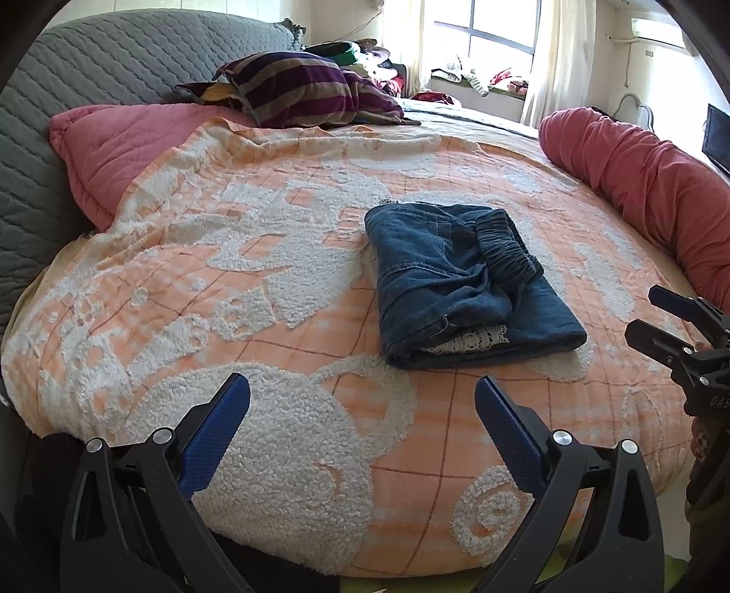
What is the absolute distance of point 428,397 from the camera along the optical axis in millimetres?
180

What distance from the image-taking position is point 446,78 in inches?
78.47

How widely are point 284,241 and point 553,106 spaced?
3.155 m

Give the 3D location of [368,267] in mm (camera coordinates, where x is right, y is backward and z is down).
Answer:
(6, -281, -32)

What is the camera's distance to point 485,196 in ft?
1.414

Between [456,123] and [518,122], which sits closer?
[456,123]

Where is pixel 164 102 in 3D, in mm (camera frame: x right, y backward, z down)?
(-548, -476, -546)

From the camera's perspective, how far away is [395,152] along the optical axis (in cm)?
53.8

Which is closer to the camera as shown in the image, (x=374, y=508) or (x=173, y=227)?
(x=374, y=508)

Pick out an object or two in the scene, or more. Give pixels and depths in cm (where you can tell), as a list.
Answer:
- pink pillow (119, 146)
- red bolster (647, 182)
- window (493, 32)
- grey quilted headboard (105, 59)
- orange-and-white bedspread (256, 255): 29.3 cm
- striped cushion (300, 86): 54.6 cm

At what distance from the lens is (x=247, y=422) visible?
15.9 centimetres

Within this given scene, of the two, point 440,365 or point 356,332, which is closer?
point 440,365

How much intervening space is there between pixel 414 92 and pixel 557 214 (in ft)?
7.806

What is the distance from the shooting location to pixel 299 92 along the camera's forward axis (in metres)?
0.552

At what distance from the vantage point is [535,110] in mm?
1928

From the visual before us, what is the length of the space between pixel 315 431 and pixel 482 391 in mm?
105

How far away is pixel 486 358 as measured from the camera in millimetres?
196

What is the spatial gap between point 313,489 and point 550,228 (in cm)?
48.5
